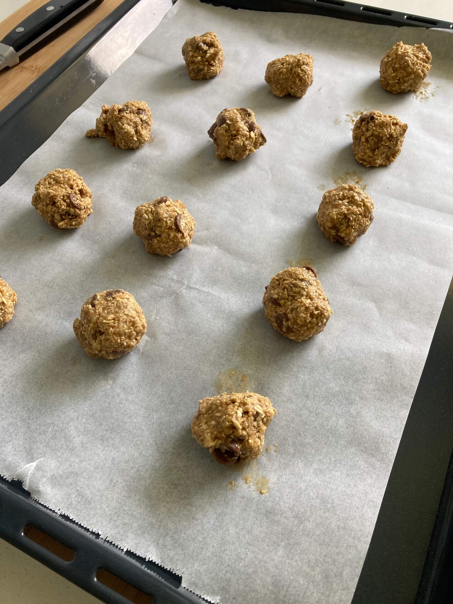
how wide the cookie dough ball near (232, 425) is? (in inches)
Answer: 1.7 in
